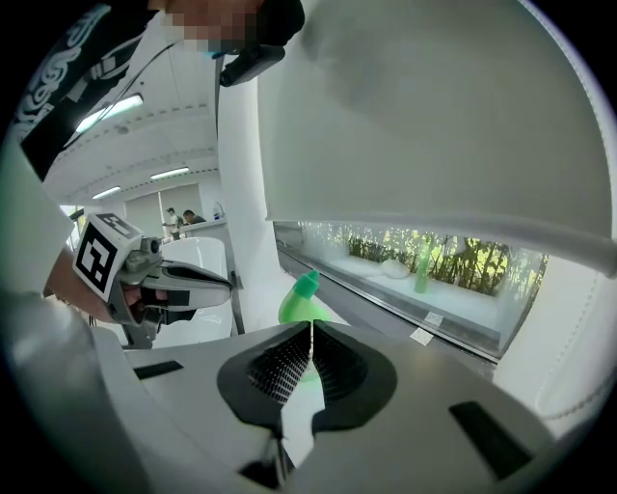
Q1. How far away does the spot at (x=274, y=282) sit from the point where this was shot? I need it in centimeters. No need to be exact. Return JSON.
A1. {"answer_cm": 78}

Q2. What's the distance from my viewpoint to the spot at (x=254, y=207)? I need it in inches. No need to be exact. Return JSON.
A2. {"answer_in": 28}

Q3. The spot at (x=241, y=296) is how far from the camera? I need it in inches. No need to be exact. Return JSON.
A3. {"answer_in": 26}

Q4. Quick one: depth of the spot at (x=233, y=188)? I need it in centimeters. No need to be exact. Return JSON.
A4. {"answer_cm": 63}

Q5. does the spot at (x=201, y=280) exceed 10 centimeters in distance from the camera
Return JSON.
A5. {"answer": true}

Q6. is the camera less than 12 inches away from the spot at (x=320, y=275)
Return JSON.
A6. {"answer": false}

